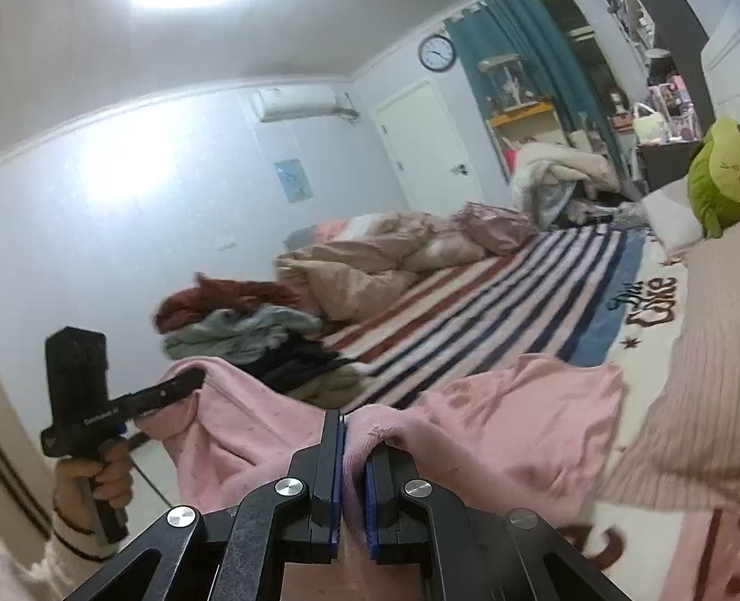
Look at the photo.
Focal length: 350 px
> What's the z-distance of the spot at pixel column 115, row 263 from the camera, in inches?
Depth: 79.8 inches.
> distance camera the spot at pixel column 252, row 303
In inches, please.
Estimated at 23.1 inches.
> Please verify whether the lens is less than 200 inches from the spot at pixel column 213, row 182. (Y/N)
Y.
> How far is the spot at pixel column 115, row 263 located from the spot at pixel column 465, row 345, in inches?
approx 98.4 inches
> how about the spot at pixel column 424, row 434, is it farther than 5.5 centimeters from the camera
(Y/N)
Y.
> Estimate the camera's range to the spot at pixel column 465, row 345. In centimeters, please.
Close to 66.4 centimeters.
